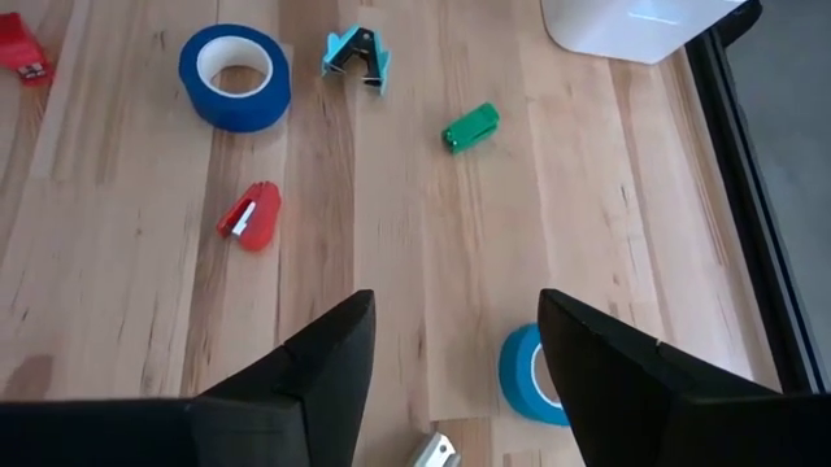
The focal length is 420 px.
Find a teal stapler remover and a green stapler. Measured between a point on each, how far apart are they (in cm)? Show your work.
Teal stapler remover: pixel (356, 52), depth ≈ 28.9 cm
Green stapler: pixel (470, 126), depth ≈ 28.9 cm
Offset in the image plane ≈ 9.4 cm
Depth offset = 28.9 − 28.9 = 0.0 cm
Straight-line distance = √(offset in the image plane² + depth offset²) = √(9.4² + 0.0²) = 9.4 cm
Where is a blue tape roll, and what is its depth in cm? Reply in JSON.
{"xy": [234, 78], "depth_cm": 27.4}
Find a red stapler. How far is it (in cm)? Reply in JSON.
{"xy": [249, 215], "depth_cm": 23.6}
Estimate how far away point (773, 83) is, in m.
1.854
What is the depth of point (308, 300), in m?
0.244
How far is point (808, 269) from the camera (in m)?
1.566
